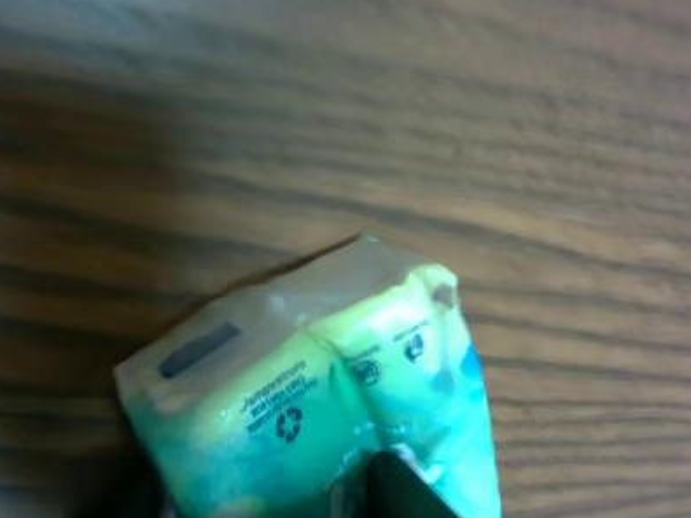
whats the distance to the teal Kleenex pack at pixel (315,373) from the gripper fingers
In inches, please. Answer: 1.0 in
